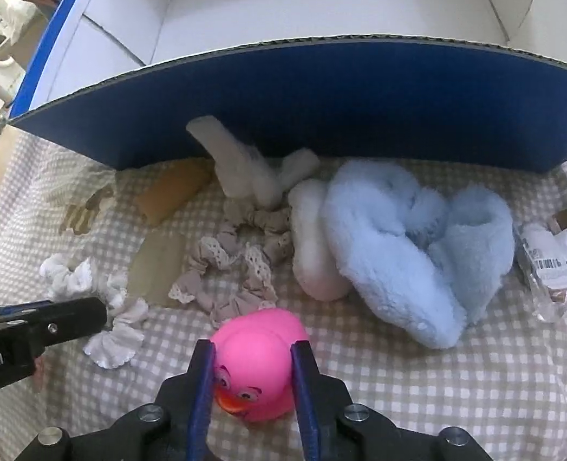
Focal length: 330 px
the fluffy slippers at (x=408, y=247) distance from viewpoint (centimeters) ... 12.1
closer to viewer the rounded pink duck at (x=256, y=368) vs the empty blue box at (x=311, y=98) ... rounded pink duck
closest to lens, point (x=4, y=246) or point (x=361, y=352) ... point (x=361, y=352)
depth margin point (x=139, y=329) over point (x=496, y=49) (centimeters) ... 7.7
